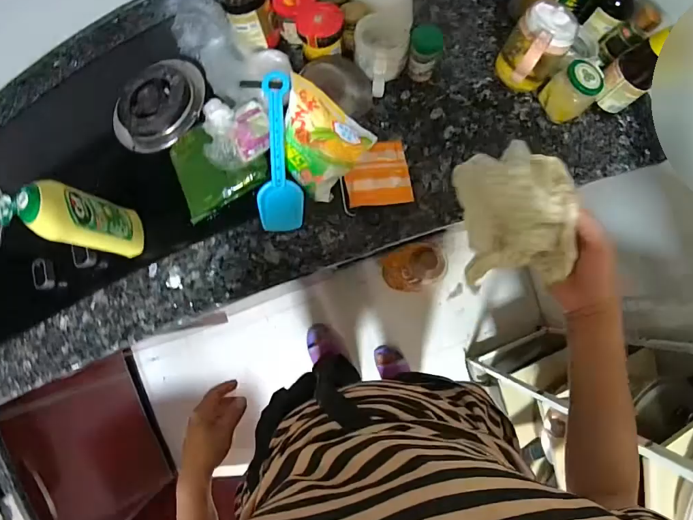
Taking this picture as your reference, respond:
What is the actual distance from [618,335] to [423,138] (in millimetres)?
396

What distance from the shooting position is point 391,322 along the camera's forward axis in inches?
55.30

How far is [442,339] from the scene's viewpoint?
141.0 cm

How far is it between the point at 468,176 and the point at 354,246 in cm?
20.1

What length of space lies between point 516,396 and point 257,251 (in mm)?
817

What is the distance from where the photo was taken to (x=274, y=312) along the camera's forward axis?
4.460ft

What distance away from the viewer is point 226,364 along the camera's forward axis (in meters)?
1.342

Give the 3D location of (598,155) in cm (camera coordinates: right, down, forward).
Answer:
(42.0, -19.3, 60.3)

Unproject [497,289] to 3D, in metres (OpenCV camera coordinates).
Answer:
(0.516, 0.092, 1.373)

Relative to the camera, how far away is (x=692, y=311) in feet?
2.724

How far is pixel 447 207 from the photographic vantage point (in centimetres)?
59.9

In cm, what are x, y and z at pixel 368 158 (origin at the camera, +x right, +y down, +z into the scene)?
(3.1, -14.4, 58.2)

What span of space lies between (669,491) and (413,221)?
1.756 feet

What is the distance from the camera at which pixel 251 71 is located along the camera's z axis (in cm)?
54.9

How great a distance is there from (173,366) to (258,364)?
1.112 feet

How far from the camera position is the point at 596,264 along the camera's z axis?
357 mm

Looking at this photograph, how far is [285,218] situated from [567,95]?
46.8cm

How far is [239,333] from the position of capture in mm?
1345
